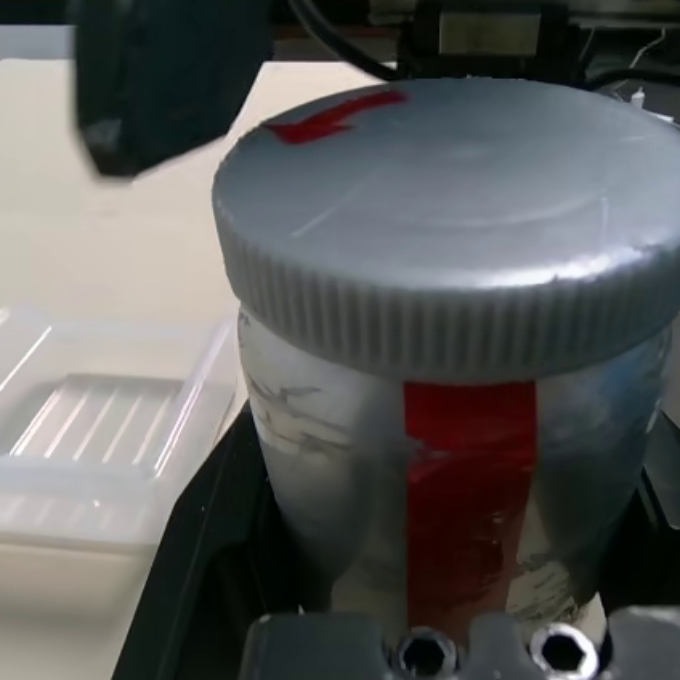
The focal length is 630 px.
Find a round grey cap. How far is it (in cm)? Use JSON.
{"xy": [433, 231], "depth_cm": 5.9}
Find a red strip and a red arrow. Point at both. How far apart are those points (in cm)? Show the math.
Red strip: pixel (470, 472), depth ≈ 6.5 cm
Red arrow: pixel (323, 124), depth ≈ 7.8 cm
Gap in the image plane ≈ 4.4 cm
Depth gap = 7.8 − 6.5 = 1.3 cm
Straight-line distance = √(gap in the image plane² + depth gap²) = √(4.4² + 1.3²) = 4.6 cm
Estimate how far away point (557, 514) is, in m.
0.073
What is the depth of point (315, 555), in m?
0.083
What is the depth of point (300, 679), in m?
0.059
